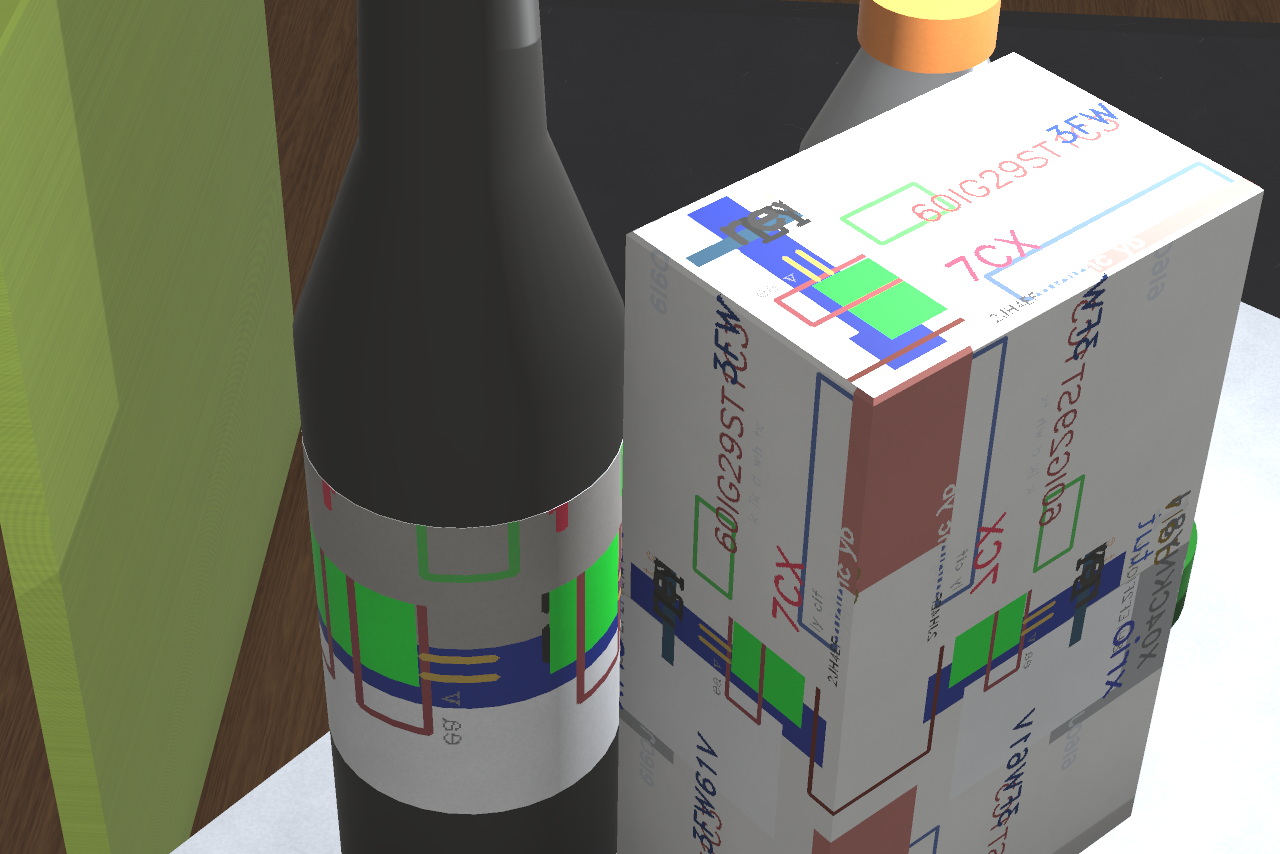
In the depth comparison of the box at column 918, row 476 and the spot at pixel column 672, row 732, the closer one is the box at column 918, row 476.
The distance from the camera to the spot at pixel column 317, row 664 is 2591 millimetres.
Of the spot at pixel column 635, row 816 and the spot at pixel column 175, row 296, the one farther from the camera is the spot at pixel column 175, row 296.
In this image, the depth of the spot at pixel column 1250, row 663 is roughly 571 millimetres.
